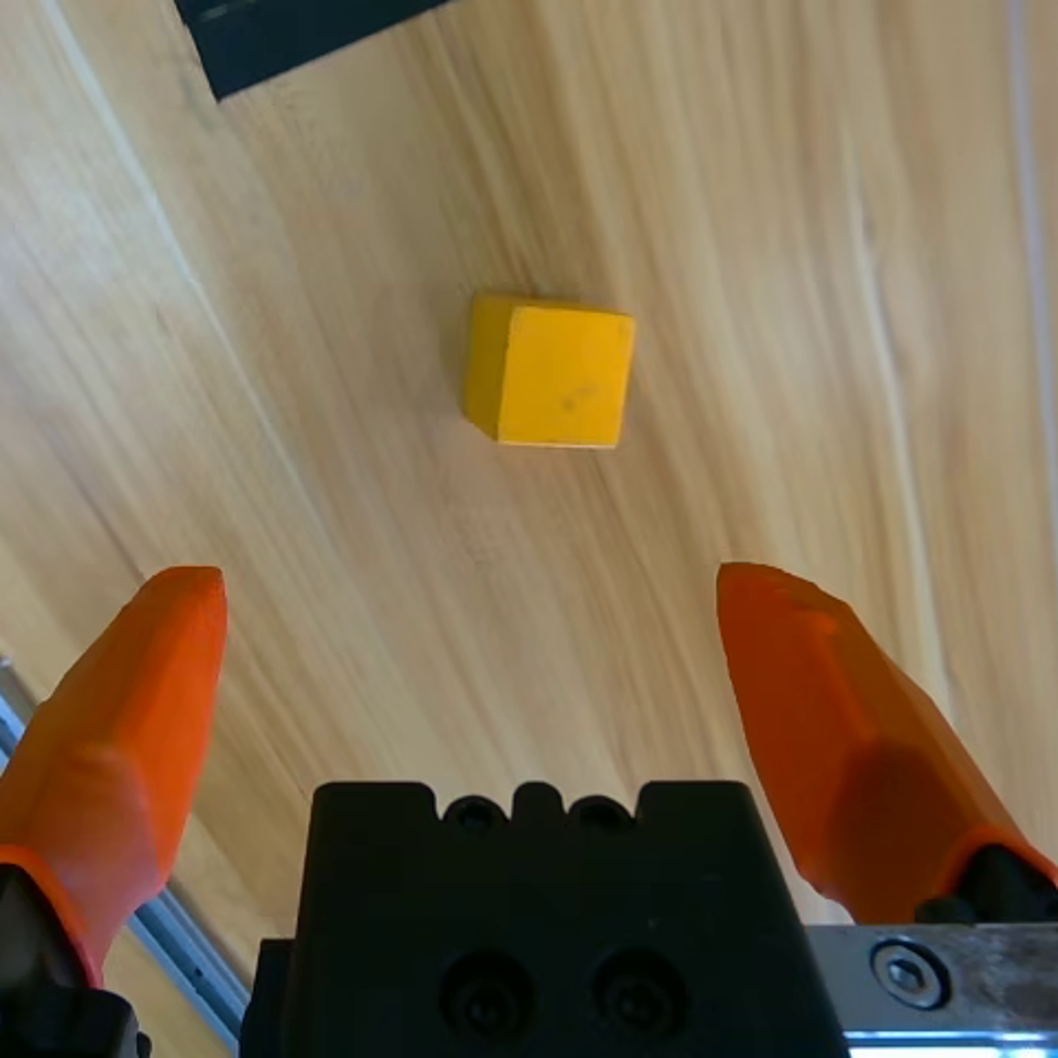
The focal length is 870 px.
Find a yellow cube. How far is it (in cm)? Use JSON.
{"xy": [549, 369], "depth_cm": 25.5}
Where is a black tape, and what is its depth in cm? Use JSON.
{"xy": [250, 42], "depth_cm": 24.0}
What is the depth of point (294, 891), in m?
0.347
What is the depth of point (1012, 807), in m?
0.435
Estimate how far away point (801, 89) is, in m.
0.281
